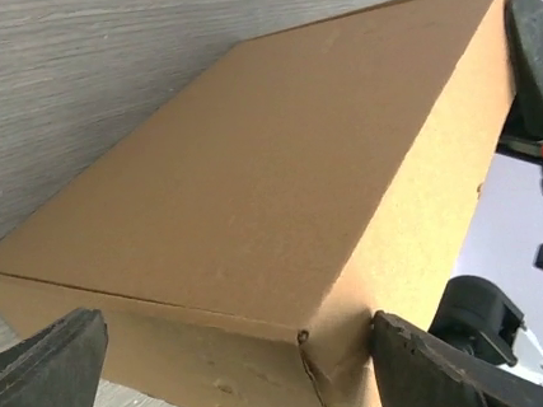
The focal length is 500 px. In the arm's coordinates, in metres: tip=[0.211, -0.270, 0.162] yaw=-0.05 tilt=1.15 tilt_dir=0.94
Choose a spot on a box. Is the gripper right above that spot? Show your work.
Box: at (293, 200)
Spot straight below the gripper: (1, 296)
Offset right in the image ~ 0.026 m
Offset up in the image ~ 0.038 m
Image right, in the arm's axes = (cos(yaw), sin(yaw)) = (cos(-0.05), sin(-0.05)) = (0.999, -0.050)
Image up, in the arm's axes = (-sin(yaw), cos(yaw)) = (0.050, 0.999)
Move = offset right * image right + offset up * image up = 0.026 * (0.999, -0.050) + 0.038 * (0.050, 0.999) = (0.028, 0.037) m
Target = tip + move = (0.211, -0.270) + (0.028, 0.037) = (0.239, -0.233) m
Distance to move = sqrt(0.028**2 + 0.037**2) = 0.046 m
Lined up (within 0.02 m)? 0.046 >= 0.02, so no
